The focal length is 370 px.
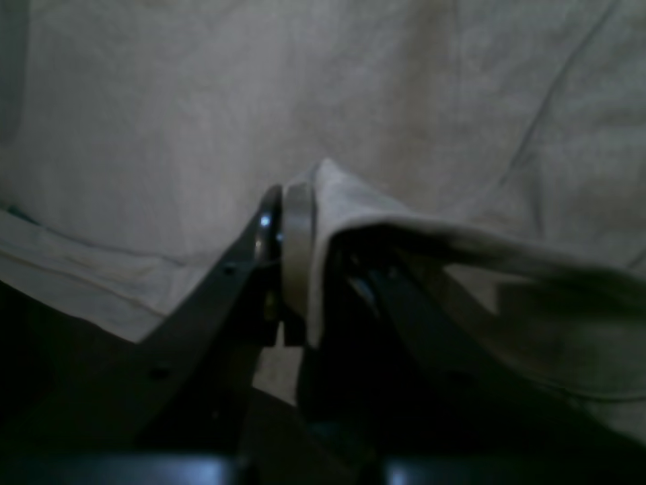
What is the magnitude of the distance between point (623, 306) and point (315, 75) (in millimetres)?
172

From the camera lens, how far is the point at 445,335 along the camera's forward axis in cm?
6.7

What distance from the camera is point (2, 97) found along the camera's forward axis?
0.43 metres

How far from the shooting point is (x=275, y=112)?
0.711 ft

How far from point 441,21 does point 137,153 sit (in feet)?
0.77

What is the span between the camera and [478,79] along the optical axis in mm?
161

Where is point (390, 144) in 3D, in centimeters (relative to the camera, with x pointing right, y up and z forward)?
(3.3, 4.8, 18.1)

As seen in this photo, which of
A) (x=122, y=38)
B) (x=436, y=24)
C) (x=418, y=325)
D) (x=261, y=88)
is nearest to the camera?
(x=418, y=325)

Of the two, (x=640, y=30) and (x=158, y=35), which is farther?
(x=158, y=35)

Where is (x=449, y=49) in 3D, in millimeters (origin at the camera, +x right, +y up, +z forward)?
(56, 86, 166)

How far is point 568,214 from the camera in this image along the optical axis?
138 mm

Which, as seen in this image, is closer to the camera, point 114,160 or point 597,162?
point 597,162

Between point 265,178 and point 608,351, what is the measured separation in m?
0.18

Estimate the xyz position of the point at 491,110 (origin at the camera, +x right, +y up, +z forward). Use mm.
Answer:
(71, 56, 159)

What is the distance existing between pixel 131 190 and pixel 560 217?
28.6 cm

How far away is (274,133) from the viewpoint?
0.22m

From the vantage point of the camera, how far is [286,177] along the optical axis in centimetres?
21.4

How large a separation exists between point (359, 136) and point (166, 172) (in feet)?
0.51

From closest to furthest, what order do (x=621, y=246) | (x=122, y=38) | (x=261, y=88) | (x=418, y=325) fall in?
(x=418, y=325) → (x=621, y=246) → (x=261, y=88) → (x=122, y=38)

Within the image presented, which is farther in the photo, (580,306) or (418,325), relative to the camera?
(580,306)

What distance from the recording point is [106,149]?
1.012 ft

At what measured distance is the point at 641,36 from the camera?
0.437 feet

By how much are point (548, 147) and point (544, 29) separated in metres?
0.05
